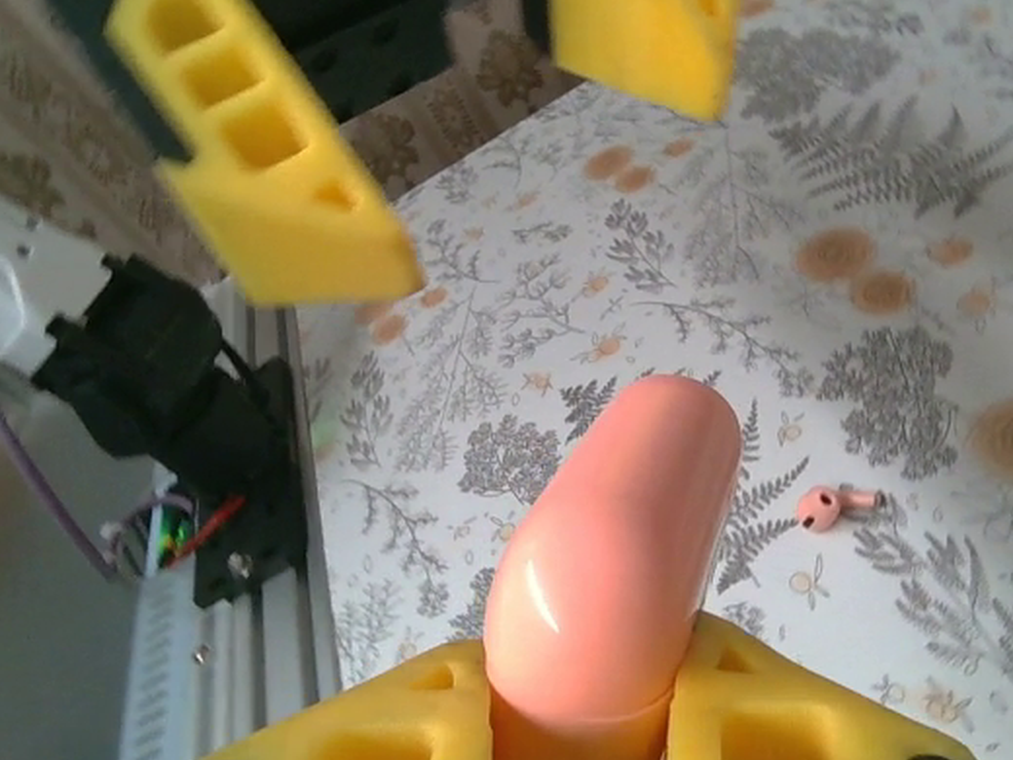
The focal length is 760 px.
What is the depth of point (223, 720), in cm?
37.4
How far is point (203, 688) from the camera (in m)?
0.393
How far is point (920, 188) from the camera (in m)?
0.410
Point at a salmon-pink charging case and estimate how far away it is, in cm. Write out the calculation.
Pixel: (602, 571)
Edge pixels: (496, 576), (689, 628)
Size in pixels = √((689 − 496)² + (628 − 576)²) = 200 px
Physical size ≈ 2.0 cm
Depth = focal length × physical size ÷ size in pixels = 760 × 2.0 ÷ 200 = 7.6 cm
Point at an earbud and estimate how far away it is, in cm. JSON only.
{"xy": [823, 503], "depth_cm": 29.5}
